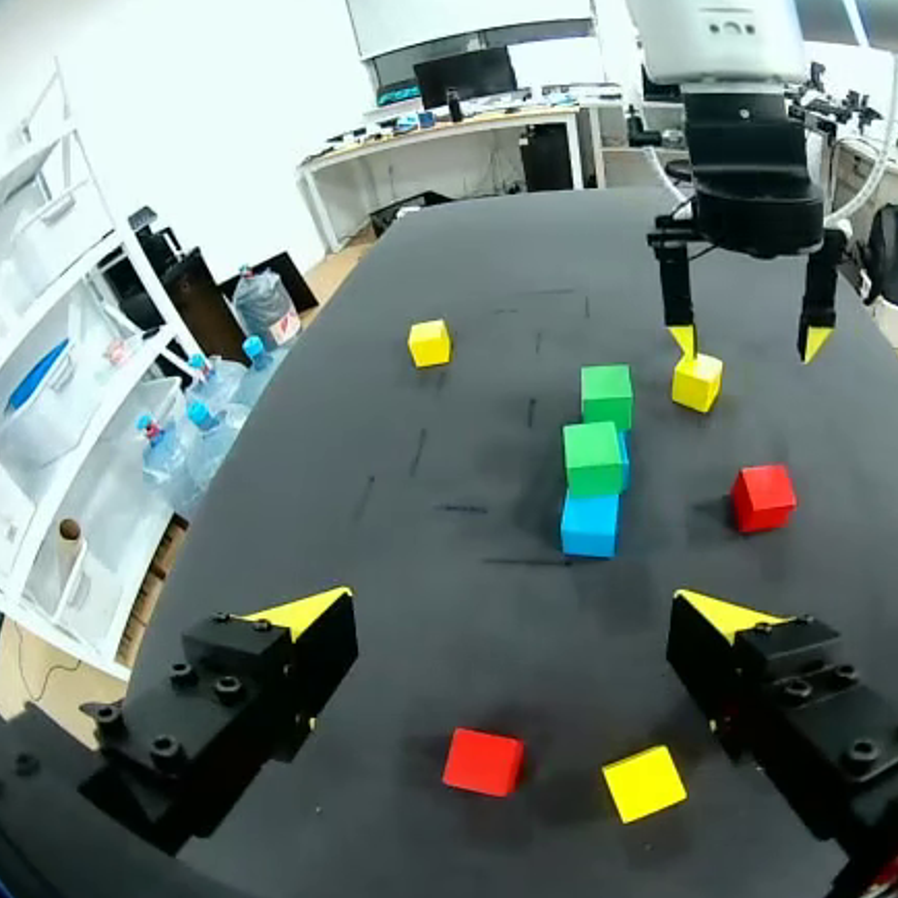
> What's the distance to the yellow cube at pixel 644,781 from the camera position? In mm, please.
140 millimeters.
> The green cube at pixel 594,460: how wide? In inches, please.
1.2 inches.
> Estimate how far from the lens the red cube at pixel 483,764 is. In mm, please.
156 millimeters.
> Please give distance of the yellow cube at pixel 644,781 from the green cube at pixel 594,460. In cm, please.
16.3 centimeters.
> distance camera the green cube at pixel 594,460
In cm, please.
22.4 centimeters.
